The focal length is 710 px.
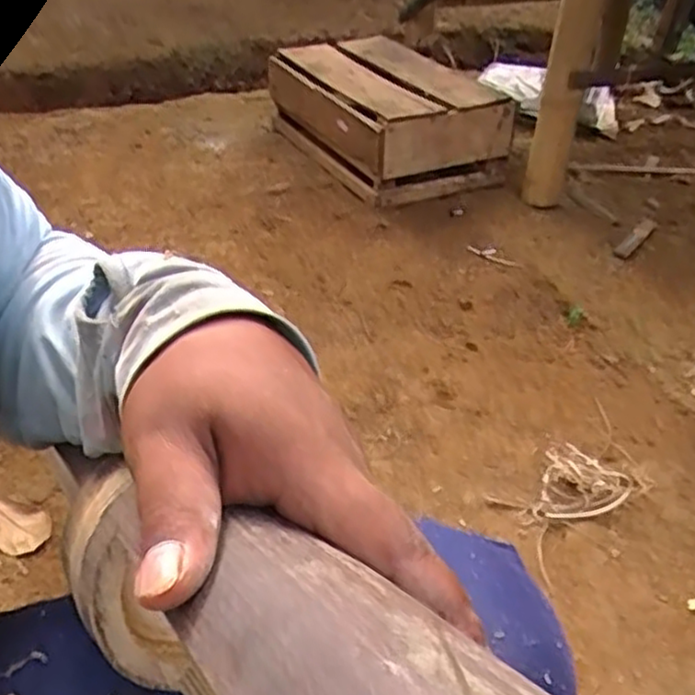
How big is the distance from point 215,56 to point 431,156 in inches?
55.74

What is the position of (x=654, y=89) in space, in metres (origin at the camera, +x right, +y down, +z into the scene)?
(0.918, -0.772, 2.127)

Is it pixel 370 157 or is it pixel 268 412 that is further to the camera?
pixel 370 157

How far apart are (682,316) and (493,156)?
0.590 m

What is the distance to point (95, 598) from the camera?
0.808 feet

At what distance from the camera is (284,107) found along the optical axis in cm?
181.9

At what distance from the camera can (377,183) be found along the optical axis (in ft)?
4.910

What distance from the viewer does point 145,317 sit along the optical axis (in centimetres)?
26.5

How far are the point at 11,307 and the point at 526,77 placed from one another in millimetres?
2062

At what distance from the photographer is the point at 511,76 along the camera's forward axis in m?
2.141

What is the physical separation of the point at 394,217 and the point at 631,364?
611 mm

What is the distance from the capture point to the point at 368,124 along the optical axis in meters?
1.474

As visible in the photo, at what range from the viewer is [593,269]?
1.356m

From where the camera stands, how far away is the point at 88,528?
26.3cm

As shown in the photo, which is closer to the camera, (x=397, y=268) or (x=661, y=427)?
(x=661, y=427)

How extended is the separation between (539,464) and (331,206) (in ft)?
2.705

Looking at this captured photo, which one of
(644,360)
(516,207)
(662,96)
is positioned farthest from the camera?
(662,96)

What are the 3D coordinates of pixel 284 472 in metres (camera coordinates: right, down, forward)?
(-0.019, 0.038, 0.217)

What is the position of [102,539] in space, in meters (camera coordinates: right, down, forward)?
(-0.086, 0.067, 0.249)

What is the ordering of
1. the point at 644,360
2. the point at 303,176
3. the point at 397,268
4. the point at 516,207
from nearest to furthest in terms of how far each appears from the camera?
the point at 644,360 < the point at 397,268 < the point at 516,207 < the point at 303,176

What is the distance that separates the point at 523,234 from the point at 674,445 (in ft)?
1.837

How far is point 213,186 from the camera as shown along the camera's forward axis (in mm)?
1602

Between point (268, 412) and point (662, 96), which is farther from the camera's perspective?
point (662, 96)
